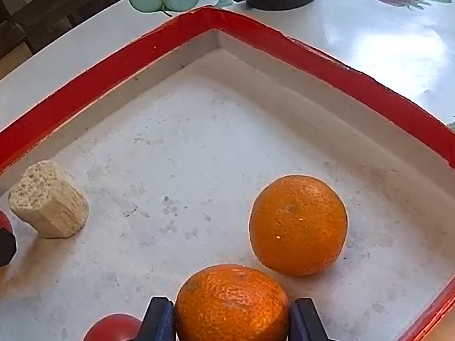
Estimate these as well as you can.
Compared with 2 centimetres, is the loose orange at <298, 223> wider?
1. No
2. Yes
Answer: 2.
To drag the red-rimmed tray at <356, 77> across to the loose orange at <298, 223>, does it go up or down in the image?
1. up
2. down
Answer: 2.
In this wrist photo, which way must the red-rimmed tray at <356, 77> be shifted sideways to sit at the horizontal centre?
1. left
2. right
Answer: 1.
